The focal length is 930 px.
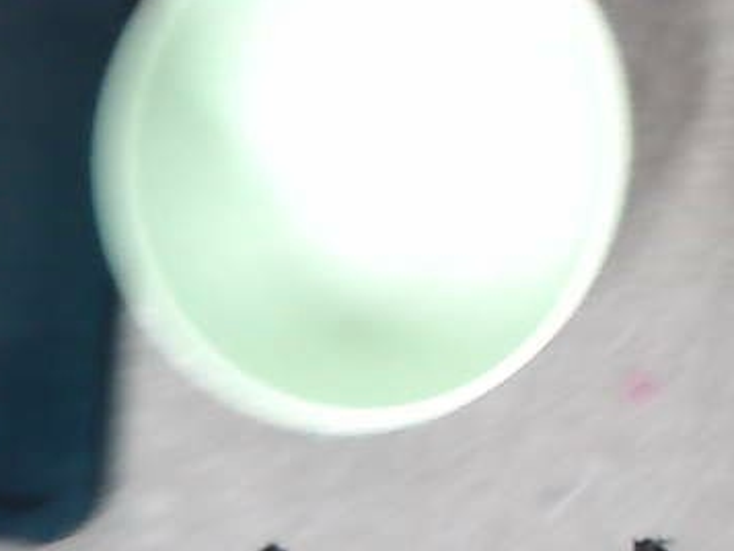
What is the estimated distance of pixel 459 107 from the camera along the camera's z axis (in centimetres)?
28.1

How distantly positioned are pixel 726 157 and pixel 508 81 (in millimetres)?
66

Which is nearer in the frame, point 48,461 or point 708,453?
point 708,453

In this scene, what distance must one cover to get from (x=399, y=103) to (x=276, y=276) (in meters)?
0.065

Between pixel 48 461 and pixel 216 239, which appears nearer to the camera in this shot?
pixel 216 239

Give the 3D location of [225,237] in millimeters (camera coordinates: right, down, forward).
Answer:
(-43, -11, 291)

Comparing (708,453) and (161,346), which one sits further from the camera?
(161,346)

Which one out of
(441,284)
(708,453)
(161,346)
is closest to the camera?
(708,453)

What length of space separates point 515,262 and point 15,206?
16.3 cm

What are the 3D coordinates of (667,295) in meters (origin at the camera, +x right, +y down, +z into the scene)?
(0.087, 0.005, 0.262)

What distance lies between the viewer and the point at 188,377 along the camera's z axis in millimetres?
305

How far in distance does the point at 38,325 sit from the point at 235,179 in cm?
8.3

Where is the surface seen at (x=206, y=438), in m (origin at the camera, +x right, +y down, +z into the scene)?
(-0.052, 0.053, 0.303)

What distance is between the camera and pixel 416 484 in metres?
0.283

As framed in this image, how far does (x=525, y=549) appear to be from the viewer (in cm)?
27.3

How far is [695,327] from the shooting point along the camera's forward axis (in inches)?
10.23

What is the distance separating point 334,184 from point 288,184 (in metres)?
0.015

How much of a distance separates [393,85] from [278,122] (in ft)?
0.124

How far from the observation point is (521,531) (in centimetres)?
27.4

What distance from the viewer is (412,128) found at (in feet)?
0.934

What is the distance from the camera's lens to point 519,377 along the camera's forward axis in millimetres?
275

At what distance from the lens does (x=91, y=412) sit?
1.016 feet

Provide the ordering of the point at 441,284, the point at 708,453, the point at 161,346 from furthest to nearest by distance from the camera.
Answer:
the point at 161,346 → the point at 441,284 → the point at 708,453
